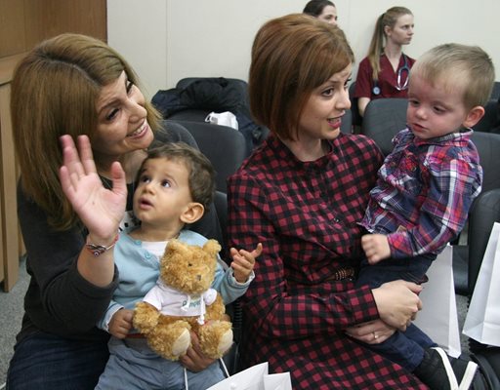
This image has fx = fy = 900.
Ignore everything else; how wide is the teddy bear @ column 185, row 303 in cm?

16

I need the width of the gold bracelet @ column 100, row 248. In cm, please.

5

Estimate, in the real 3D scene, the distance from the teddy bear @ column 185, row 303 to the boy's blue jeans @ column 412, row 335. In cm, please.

50

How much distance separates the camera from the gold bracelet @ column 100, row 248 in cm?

156

